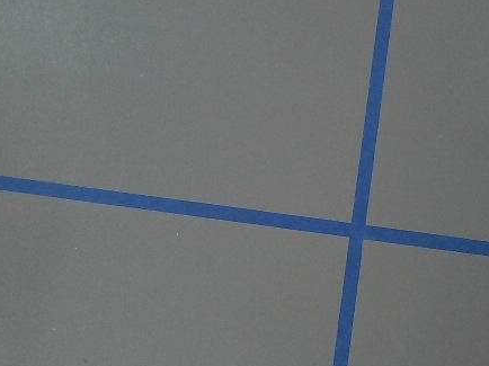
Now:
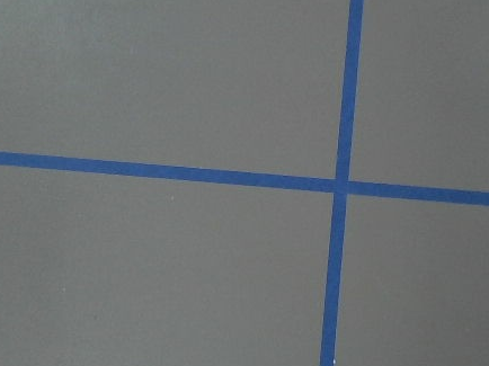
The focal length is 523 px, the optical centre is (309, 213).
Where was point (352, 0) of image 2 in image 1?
[378, 36]
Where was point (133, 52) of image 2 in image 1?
[144, 76]
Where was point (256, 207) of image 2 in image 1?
[266, 248]
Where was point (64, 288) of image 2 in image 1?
[54, 325]
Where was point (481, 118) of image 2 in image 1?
out of view
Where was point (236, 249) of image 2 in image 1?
[241, 292]
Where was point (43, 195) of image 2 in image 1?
[37, 223]
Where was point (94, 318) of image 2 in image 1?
[84, 358]
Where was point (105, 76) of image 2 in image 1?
[112, 99]
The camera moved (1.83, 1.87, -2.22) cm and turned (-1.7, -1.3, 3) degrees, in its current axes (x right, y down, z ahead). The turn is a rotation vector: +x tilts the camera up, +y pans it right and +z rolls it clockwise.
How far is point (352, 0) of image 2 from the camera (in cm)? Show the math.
Match in image 1: (378, 36)
Lens distortion: small
Corrected for the turn = (378, 36) rotated by (1.7, 1.3, -3) degrees = (381, 14)
Disparity in x = 381 − 352 = 29 px
Pixels from centre = 381 − 309 = 72 px
Depth = (focal length × move right − pixels from centre × move ahead) ÷ disparity = (523 × 1.83 − 72 × (-2.22)) ÷ 29 = (957.09 − (-159.84)) ÷ 29 = 1116.93 ÷ 29 = 38.5 cm
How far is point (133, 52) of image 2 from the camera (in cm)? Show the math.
Match in image 1: (144, 76)
Lens distortion: small
Corrected for the turn = (144, 76) rotated by (1.7, 1.3, -3) degrees = (148, 69)
Disparity in y = 69 − 52 = 17 px
Pixels from centre = 69 − 213 = -144 px
Depth = (focal length × move down − pixels from centre × move ahead) ÷ disparity = (523 × 1.87 − (-144) × (-2.22)) ÷ 17 = (978.01 − 319.68) ÷ 17 = 658.33 ÷ 17 = 38.7 cm
